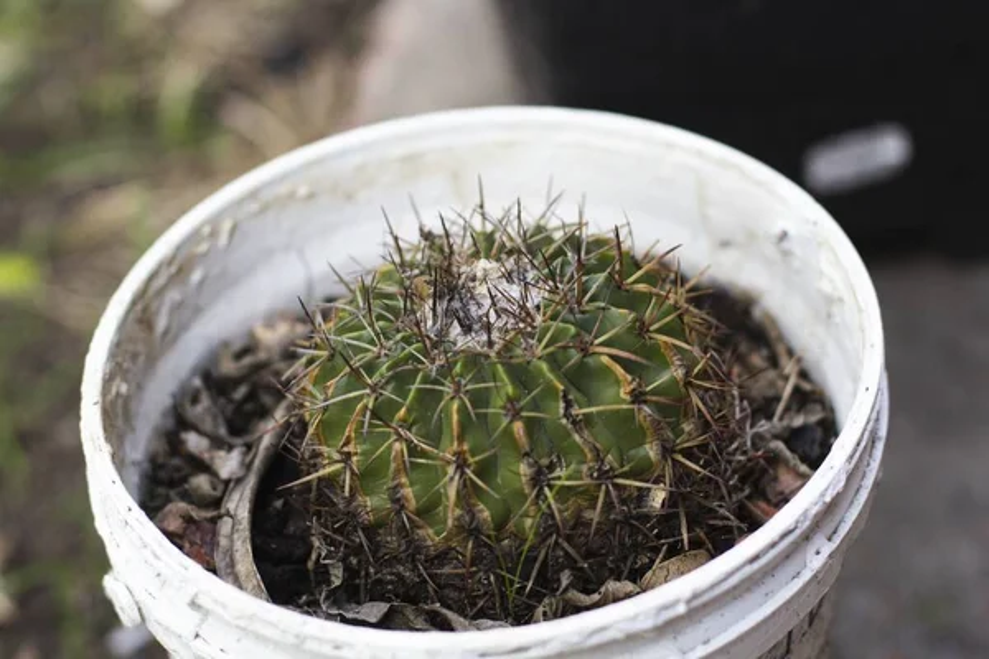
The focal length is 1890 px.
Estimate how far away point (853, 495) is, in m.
0.653
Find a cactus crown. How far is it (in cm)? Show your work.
Pixel: (513, 383)
Edge pixels: (299, 396), (721, 373)
Apparent span = √((721 - 299)² + (396 - 373)²) = 423 px
Physical span ≈ 14.9 cm
Distance from the camera = focal length × physical span / apparent span = 1890 × 14.9 / 423 = 66.6 cm
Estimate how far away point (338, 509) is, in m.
0.686
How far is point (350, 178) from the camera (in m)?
0.823
